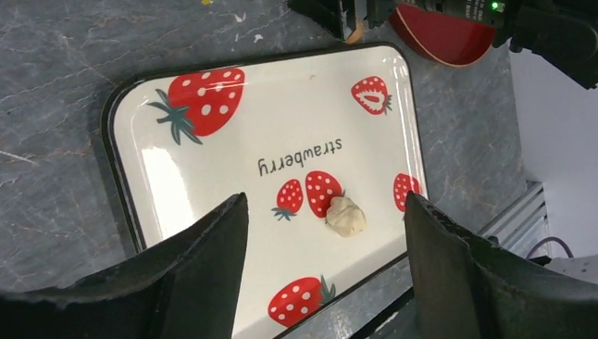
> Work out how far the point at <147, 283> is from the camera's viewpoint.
Close to 7.3 centimetres.
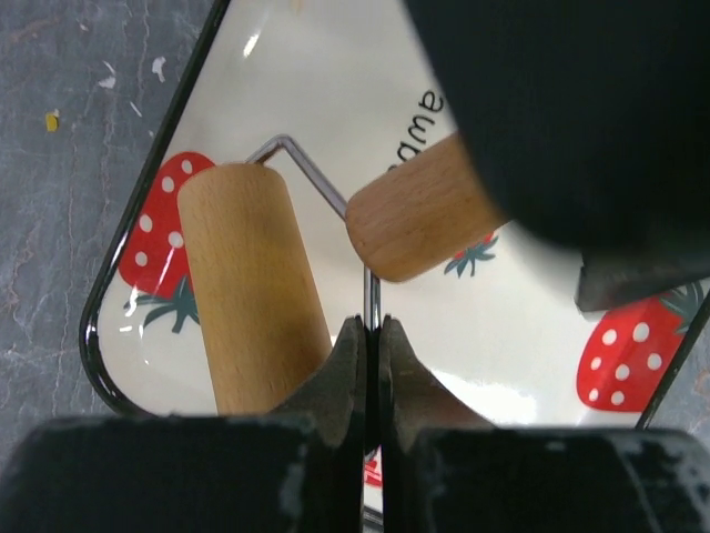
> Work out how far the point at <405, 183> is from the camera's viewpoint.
Close to 11.6 centimetres.
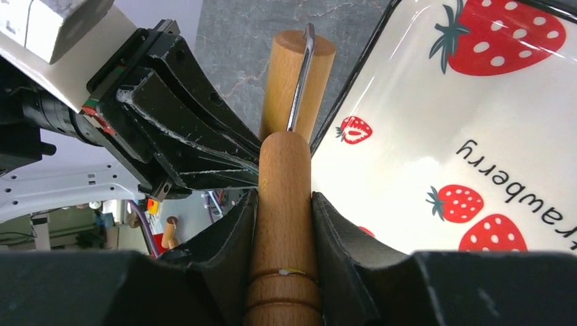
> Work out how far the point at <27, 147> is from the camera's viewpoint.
Close to 21.6 centimetres.
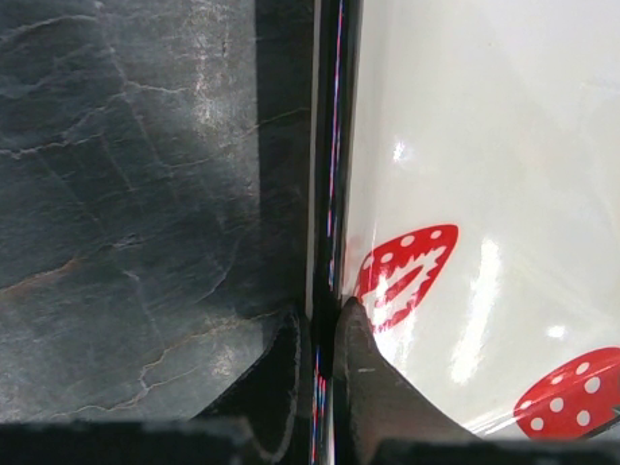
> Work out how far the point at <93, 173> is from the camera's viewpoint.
Close to 11.0 centimetres.
